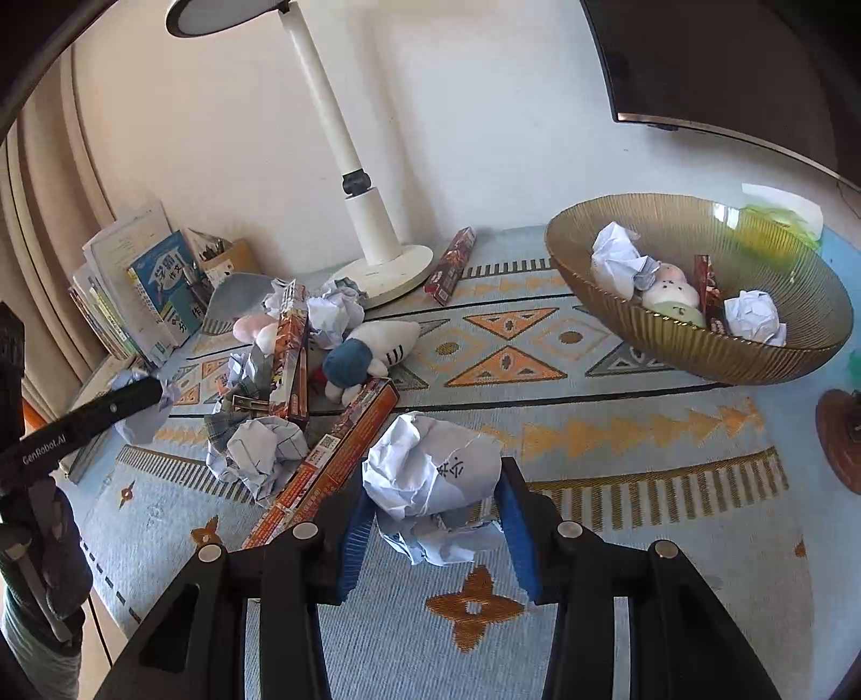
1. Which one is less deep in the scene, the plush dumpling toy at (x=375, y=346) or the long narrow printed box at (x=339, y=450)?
The long narrow printed box.
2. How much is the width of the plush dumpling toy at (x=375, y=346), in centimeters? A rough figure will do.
4 cm.
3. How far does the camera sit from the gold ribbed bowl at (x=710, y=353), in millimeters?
116 mm.
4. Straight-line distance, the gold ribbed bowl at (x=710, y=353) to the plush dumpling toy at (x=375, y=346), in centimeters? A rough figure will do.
21 cm.
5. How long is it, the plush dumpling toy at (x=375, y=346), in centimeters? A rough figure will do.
8 cm.
